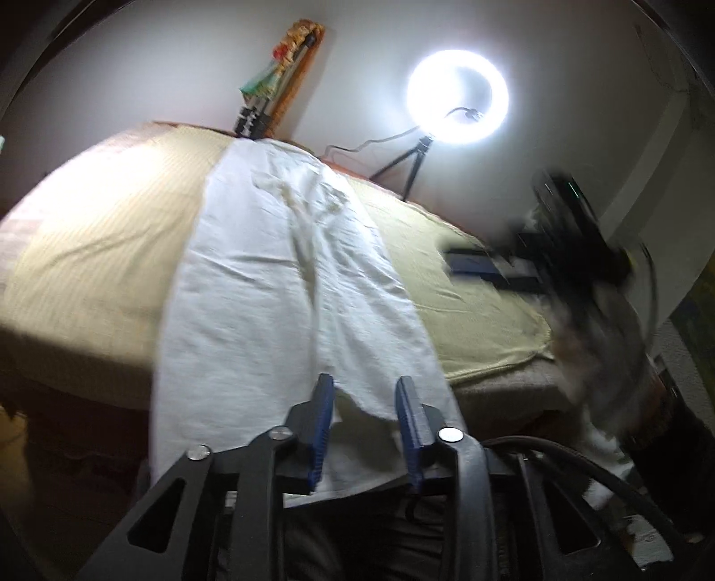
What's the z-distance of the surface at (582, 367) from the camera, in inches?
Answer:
7.1 inches.
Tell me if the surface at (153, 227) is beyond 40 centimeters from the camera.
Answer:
No.
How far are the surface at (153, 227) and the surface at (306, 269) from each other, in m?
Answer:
0.169 meters.
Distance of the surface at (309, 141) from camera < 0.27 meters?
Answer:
No.
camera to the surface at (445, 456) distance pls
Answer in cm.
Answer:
6.9 centimeters.
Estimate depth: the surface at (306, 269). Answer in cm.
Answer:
26.3 centimeters.
